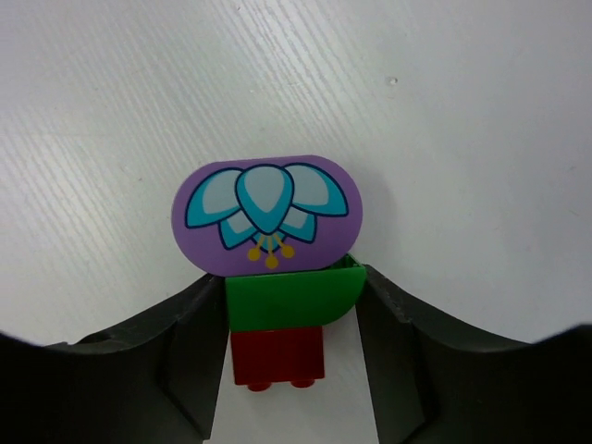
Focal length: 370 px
How far away does the point at (89, 104) sit from the point where this was shot? Roughly is fine.
=> 0.15 m.
What's the depth to the point at (440, 200)? Roughly is fine.
=> 0.15 m from the camera.
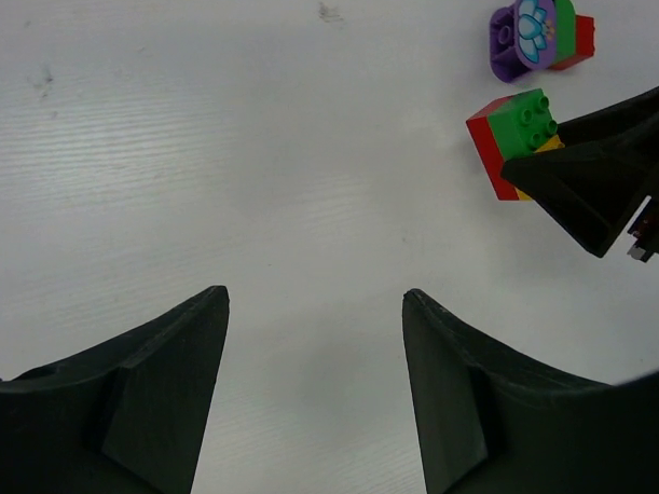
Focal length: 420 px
How far away does the point at (403, 256) sit from the point where this was shot? Roughly is fine.
=> 0.33 m.
What's the depth to the point at (649, 326)? Roughly is fine.
=> 0.40 m from the camera.
